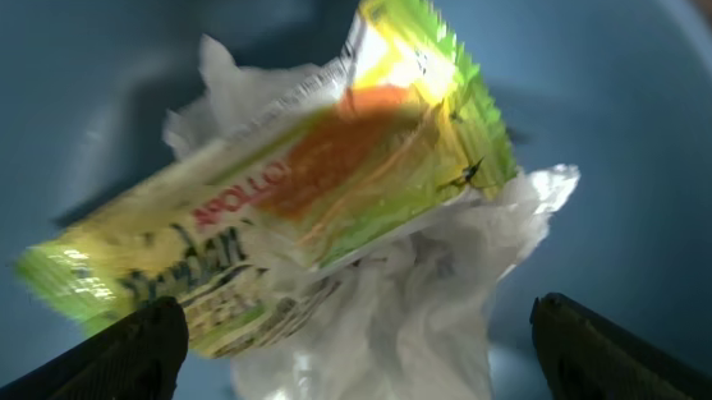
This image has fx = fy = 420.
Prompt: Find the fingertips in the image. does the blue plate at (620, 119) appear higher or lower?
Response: higher

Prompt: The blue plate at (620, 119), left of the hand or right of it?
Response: right

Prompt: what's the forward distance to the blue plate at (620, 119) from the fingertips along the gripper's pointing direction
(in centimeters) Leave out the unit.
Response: 1.6

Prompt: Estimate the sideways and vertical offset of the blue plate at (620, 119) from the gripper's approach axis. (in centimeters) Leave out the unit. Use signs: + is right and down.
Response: (5.9, -4.2)

